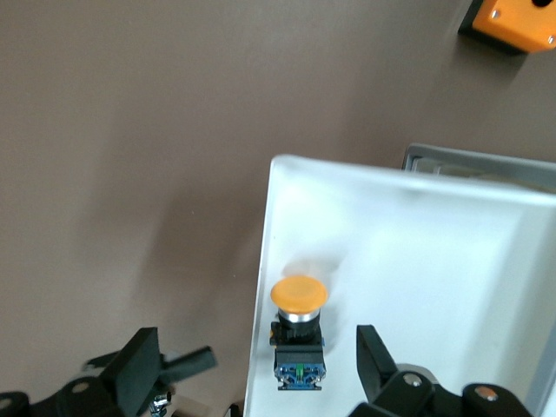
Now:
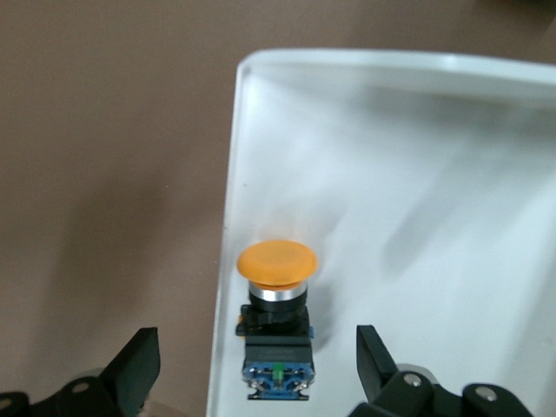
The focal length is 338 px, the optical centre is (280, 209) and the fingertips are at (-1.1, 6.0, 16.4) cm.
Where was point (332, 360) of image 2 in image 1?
[338, 360]
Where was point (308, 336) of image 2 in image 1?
[321, 345]
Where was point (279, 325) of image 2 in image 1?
[301, 338]
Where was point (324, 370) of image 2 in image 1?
[332, 368]
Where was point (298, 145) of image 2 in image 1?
[313, 208]
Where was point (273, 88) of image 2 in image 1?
[296, 172]
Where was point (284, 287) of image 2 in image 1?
[305, 312]
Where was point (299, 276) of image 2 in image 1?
[315, 305]
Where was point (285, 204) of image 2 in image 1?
[303, 250]
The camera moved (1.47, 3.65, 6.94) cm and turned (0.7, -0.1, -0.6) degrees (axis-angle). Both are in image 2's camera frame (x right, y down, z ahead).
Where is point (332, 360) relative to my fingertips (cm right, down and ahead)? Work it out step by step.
Match in image 1: (338, 360)
Lens distortion: small
Without the rotation = (338, 360) rotated by (-0.7, 0.1, 0.6) degrees = (337, 366)
Parallax in y = 366 - 360 = 6 px, too small to triangulate
Depth ~ 21.3 cm
Right of the camera = (x - centre x) * depth / focal length = (332 - 280) * 21.3 / 338 = 3.3 cm
Down from the camera = (y - centre y) * depth / focal length = (360 - 209) * 21.3 / 338 = 9.5 cm
Offset = (right, down, depth) - fingertips = (3.3, 9.5, 21.3) - (-1.1, 6.0, 16.4) = (4.4, 3.5, 4.9) cm
Between the fingers? no
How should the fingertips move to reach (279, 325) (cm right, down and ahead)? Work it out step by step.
Match in image 1: (301, 338)
Lens distortion: small
Without the rotation = (301, 338) rotated by (-0.7, 0.1, 0.6) degrees = (300, 343)
Parallax in x = 300 - 279 = 21 px
Pixels from centre = 300 - 280 = 20 px
Depth = (focal length * move right - pixels from centre * move ahead) / parallax = (338 * 1.47 - 20 * 6.94) / 21 = (496.86 - 138.8) / 21 = 358.06 / 21 = 17.1 cm
Right of the camera = (x - centre x) * depth / focal length = (279 - 280) * 17.1 / 338 = -0.1 cm
Down from the camera = (y - centre y) * depth / focal length = (325 - 209) * 17.1 / 338 = 5.9 cm
Offset = (right, down, depth) - fingertips = (-0.1, 5.9, 17.1) - (-1.1, 6.0, 16.4) = (1.0, -0.1, 0.7) cm
Between the fingers? maybe
